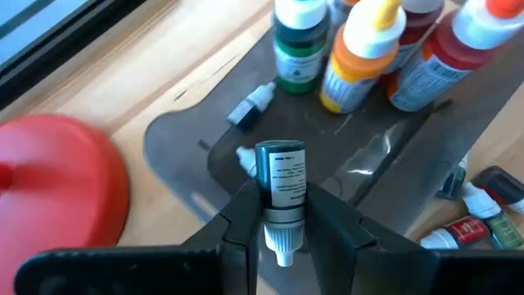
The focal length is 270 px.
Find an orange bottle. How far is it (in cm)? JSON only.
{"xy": [364, 52], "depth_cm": 13.5}
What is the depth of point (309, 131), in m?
0.220
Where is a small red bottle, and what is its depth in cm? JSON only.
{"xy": [477, 27], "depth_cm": 12.6}
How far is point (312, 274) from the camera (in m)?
0.198
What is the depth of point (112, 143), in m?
0.236
